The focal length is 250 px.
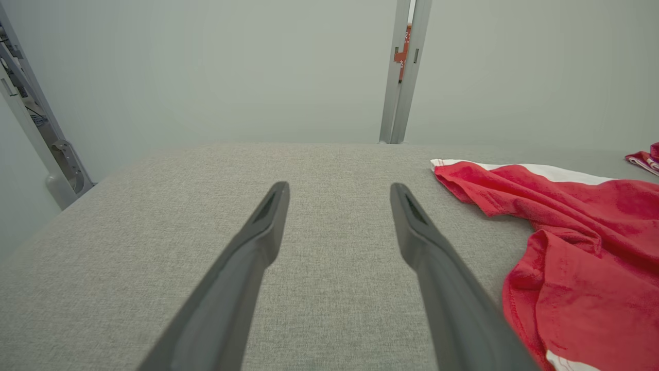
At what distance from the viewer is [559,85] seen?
0.687 metres

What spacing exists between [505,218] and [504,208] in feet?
0.077

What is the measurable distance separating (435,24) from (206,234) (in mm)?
677

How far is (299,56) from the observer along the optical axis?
641mm

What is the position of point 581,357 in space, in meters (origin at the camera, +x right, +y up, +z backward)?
(0.175, -0.125, -0.161)

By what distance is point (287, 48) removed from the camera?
63.0 cm

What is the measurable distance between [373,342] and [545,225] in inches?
8.22

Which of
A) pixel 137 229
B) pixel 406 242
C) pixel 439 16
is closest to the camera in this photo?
pixel 406 242

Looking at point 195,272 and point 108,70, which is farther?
point 108,70

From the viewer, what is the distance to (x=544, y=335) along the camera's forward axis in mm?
169

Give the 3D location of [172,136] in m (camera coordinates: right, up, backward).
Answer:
(-0.474, 0.124, -0.753)

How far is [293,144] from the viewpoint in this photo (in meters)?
0.445

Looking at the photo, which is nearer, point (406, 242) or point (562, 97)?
point (406, 242)

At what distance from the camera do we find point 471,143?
2.561 ft

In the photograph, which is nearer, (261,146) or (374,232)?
(374,232)

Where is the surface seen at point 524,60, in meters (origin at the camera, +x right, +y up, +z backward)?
(0.523, 0.313, -0.651)

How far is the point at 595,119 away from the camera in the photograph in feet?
2.440

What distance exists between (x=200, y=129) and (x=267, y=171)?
1.662 feet

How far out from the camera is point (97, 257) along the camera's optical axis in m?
0.231

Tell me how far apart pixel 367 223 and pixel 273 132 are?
0.560 meters

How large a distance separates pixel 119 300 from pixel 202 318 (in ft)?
0.691

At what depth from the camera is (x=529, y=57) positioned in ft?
2.123

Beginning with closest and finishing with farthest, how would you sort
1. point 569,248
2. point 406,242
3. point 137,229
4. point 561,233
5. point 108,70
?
point 406,242, point 569,248, point 561,233, point 137,229, point 108,70
